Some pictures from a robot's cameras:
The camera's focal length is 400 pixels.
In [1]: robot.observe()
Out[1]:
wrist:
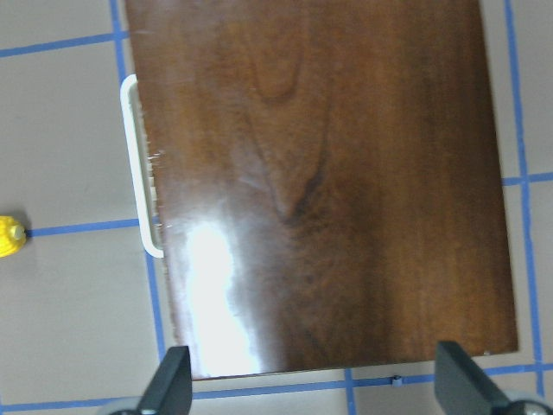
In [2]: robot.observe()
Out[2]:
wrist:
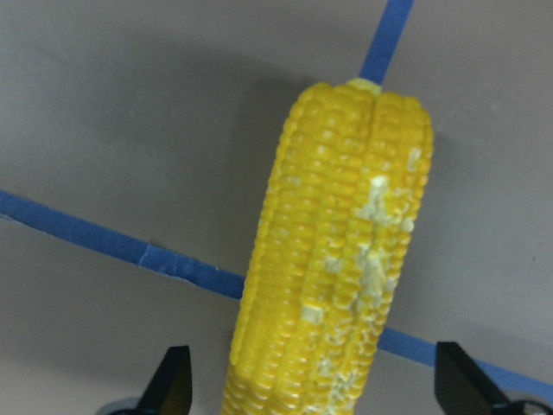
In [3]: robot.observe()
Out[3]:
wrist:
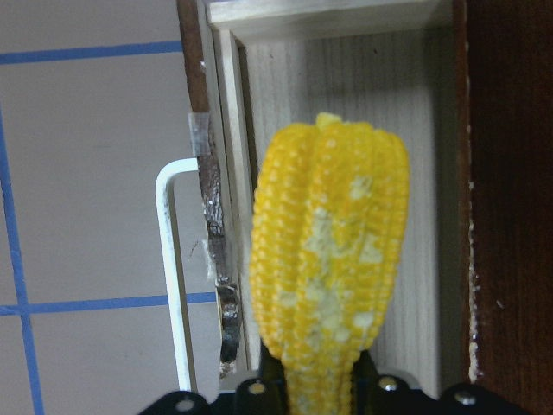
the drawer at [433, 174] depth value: 0.260 meters
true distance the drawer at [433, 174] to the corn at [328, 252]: 0.166 meters
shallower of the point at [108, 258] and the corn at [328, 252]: the corn at [328, 252]
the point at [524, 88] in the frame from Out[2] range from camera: 0.178 meters
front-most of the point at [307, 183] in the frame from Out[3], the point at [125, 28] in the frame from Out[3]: the point at [307, 183] in the frame from Out[3]
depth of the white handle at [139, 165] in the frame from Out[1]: 0.384 meters
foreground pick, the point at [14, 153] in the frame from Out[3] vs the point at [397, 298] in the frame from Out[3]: the point at [397, 298] in the frame from Out[3]
